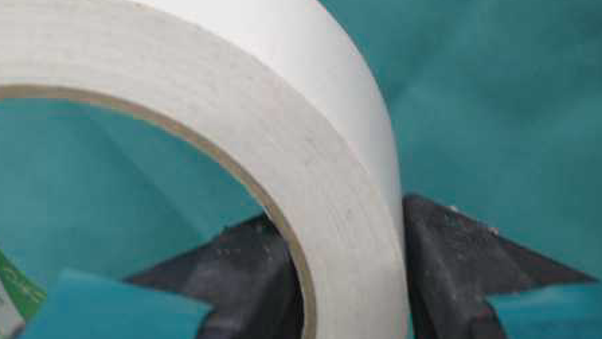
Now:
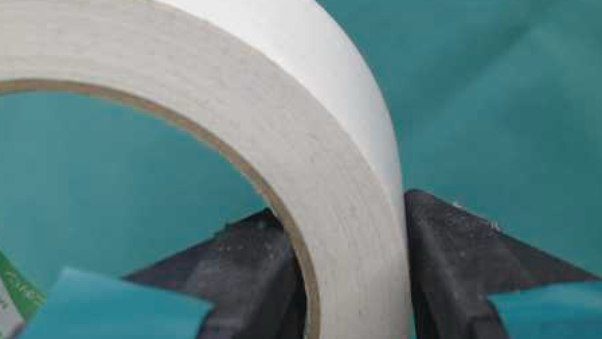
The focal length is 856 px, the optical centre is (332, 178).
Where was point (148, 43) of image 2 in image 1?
moved
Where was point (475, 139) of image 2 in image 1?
hidden
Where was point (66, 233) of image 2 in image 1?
out of view
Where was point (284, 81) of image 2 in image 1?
moved
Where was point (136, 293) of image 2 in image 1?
on the gripper
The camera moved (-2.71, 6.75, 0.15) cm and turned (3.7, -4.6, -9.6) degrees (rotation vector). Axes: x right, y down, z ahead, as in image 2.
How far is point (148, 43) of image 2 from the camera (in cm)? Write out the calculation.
Same point in image 1: it moved, so can't triangulate
Estimated depth ≈ 10.9 cm
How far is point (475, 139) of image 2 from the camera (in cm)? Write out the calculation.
Same point in image 1: hidden, so can't triangulate
Estimated depth ≈ 36.6 cm
